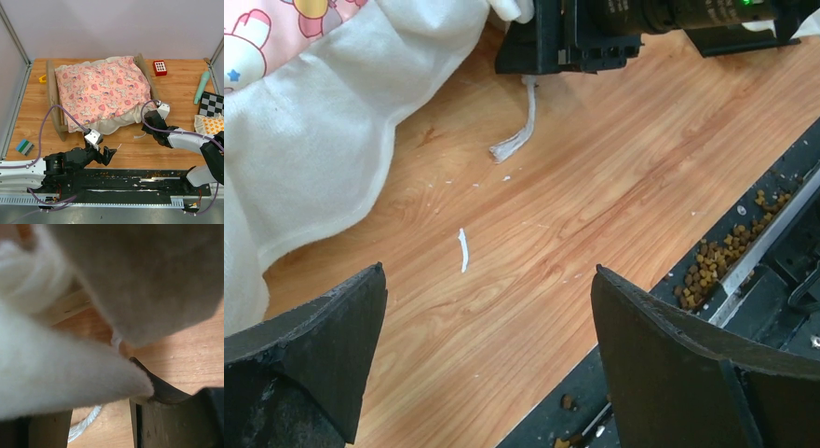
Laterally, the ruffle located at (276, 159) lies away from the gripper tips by 9.2 centimeters left.
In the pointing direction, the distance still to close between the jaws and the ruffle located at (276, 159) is 5.0 centimeters.
